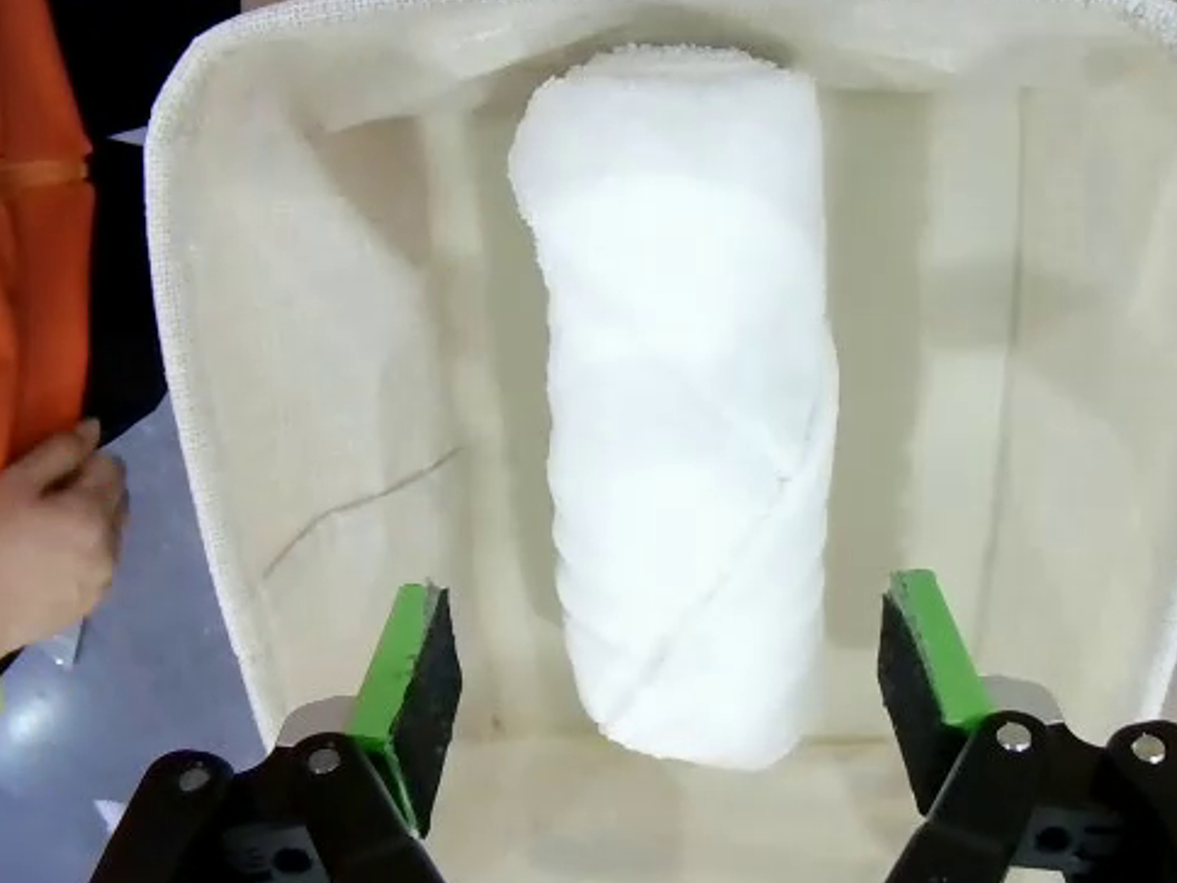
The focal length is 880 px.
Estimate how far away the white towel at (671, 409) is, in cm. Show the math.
Real span ≈ 7.8 cm
Opposite edges: (550, 418), (836, 398)
Span in pixels = sqrt((836 - 550)^2 + (418 - 398)^2) = 287 px
Depth = focal length * real span / span in pixels = 880 * 7.8 / 287 = 23.9 cm
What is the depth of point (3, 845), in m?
1.815
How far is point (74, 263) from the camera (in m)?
0.382
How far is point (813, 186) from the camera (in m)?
0.220
